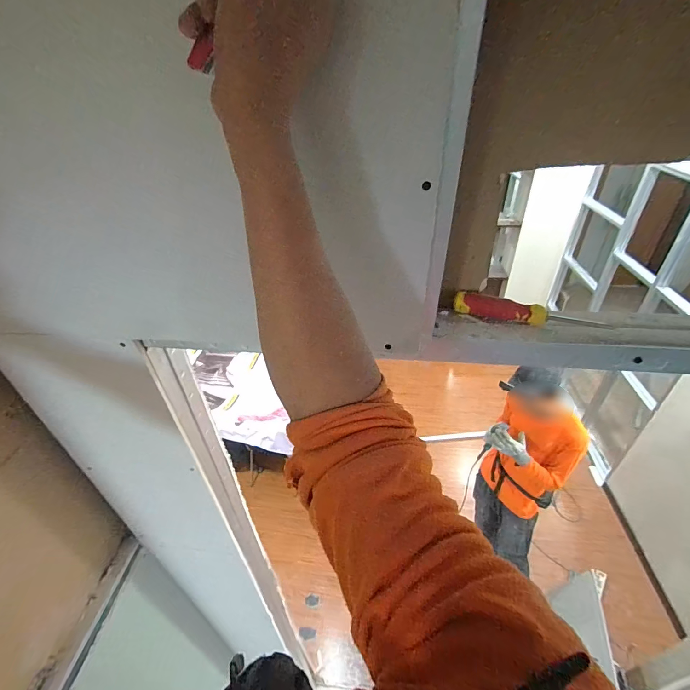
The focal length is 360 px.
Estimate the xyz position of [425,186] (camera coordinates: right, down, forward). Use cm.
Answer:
(7.4, -14.5, 33.1)

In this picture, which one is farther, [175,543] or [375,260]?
[175,543]

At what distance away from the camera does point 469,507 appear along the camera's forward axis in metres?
2.227

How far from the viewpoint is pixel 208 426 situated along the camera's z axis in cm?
71.3

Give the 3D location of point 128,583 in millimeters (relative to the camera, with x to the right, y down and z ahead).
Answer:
(-511, 562, 848)

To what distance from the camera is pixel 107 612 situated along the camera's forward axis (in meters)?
0.801

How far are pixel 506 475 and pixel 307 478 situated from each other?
1.949 metres

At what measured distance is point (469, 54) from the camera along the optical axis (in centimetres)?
27.3

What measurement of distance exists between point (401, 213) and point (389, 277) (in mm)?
70

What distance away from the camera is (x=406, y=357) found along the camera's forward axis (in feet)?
1.476

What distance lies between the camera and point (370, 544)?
212 mm

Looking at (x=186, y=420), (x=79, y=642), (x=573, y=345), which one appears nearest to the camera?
(x=573, y=345)

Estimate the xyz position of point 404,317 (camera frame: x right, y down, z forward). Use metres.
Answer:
(0.070, -0.033, 0.423)

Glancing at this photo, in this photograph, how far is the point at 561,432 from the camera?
155.0 cm

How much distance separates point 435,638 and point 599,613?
2.587 meters

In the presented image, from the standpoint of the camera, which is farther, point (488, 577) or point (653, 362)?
point (653, 362)

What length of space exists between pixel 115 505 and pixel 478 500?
198.0 centimetres

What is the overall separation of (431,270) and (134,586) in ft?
3.263

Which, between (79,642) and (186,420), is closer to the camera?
(186,420)

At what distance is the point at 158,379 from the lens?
55.8 centimetres

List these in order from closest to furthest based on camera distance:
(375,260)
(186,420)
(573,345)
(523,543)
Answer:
(375,260)
(573,345)
(186,420)
(523,543)

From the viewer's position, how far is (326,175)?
1.068 feet

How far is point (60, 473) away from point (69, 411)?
0.141m
